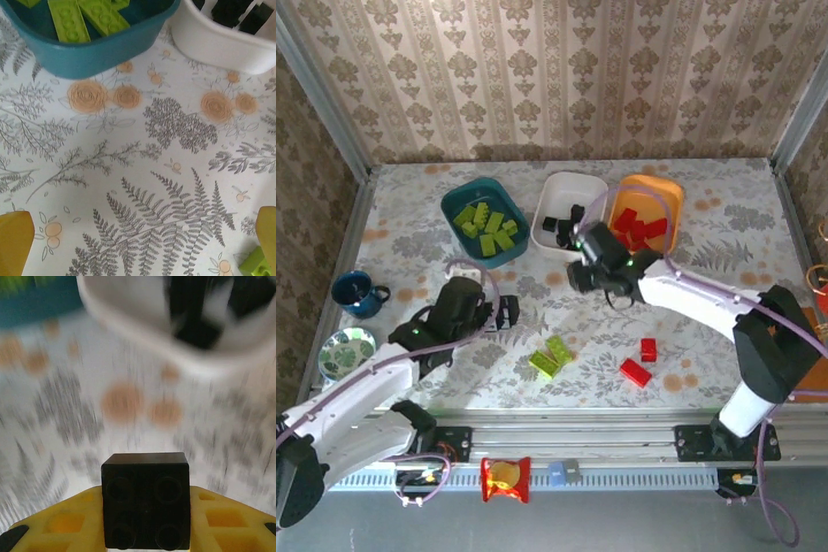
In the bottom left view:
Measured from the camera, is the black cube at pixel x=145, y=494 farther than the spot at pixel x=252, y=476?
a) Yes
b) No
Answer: b) No
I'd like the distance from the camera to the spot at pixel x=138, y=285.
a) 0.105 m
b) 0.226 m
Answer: b) 0.226 m
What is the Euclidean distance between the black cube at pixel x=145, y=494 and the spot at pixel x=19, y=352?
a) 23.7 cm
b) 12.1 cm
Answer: a) 23.7 cm
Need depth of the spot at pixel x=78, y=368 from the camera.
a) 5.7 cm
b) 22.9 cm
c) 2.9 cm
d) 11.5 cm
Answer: b) 22.9 cm
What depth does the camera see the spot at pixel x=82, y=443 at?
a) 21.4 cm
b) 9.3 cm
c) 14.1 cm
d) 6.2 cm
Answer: a) 21.4 cm
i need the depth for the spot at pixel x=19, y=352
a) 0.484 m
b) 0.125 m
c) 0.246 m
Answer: c) 0.246 m
